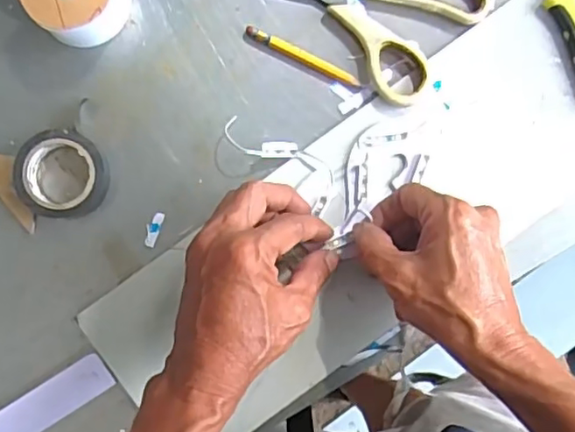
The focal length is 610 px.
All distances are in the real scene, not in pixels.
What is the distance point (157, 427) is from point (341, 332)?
151 mm

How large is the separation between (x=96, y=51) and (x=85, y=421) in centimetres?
26.3

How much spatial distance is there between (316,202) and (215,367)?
13.8cm

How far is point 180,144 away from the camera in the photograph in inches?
17.21

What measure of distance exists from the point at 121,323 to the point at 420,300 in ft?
0.690

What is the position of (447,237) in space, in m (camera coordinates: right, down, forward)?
(0.093, 0.013, 0.356)

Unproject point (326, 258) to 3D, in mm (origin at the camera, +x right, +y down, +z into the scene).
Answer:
(27, 29, 413)

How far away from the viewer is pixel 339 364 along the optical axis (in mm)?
435

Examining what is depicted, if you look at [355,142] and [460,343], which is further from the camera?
[355,142]

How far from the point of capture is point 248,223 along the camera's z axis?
0.379 meters

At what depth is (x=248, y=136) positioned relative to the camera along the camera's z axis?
43.6 centimetres

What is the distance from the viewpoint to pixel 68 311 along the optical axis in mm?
433

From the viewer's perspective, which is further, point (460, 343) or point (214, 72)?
point (214, 72)

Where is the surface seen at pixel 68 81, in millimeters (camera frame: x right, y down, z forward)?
(-156, -96, 437)

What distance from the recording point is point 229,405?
1.143ft

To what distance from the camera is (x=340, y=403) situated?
119.3 cm

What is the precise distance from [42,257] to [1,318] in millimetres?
52

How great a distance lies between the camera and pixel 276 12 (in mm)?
436

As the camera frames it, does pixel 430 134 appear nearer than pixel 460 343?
No

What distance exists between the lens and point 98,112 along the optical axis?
0.437 m

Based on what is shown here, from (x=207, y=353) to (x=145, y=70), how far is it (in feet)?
0.694
